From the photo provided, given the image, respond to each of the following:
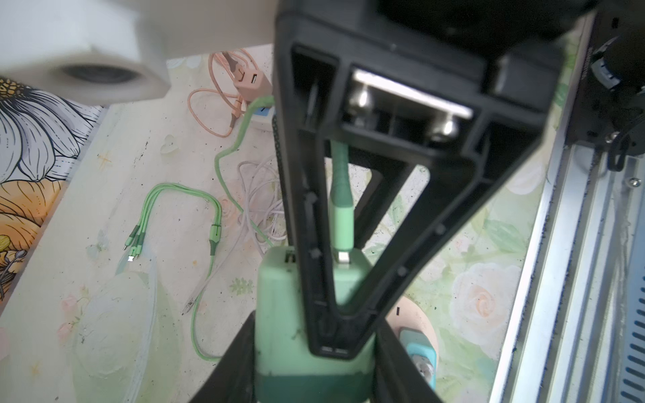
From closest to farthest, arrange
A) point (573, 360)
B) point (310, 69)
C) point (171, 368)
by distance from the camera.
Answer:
point (310, 69)
point (573, 360)
point (171, 368)

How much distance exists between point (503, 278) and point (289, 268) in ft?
0.992

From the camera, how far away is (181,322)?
1.062ft

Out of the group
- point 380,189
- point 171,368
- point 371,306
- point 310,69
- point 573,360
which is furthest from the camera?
point 171,368

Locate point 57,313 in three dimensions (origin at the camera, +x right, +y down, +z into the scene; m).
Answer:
(-0.419, 0.184, 0.370)

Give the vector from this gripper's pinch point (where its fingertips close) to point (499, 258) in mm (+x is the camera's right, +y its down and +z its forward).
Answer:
(217, 20, 170)

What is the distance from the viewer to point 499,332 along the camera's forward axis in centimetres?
25.1

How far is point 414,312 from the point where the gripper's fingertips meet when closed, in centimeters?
19.8

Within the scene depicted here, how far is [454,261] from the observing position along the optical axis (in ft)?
0.894

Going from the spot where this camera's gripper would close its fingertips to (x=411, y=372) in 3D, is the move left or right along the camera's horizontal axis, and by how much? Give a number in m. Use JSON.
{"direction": "right", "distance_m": 0.028}

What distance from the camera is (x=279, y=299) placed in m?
0.070

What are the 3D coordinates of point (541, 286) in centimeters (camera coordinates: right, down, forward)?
(25.4, 9.7, 25.3)

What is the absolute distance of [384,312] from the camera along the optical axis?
0.064 metres

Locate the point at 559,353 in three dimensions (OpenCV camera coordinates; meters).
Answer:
(0.259, 0.157, 0.239)

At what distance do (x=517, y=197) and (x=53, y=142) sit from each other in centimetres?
74.7

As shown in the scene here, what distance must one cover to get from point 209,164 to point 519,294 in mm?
443

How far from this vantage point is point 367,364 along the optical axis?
0.075 m

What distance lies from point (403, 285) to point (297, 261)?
0.030m

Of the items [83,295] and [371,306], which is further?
[83,295]

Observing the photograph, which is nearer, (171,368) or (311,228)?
(311,228)

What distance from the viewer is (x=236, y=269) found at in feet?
1.060

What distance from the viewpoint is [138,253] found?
356 mm

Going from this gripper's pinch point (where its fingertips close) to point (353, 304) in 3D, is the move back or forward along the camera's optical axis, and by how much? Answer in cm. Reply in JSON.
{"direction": "back", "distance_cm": 2.7}

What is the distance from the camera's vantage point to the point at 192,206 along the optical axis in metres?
0.358

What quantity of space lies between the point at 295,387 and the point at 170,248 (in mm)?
354

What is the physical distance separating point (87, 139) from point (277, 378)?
0.612 metres

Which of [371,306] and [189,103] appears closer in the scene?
[371,306]
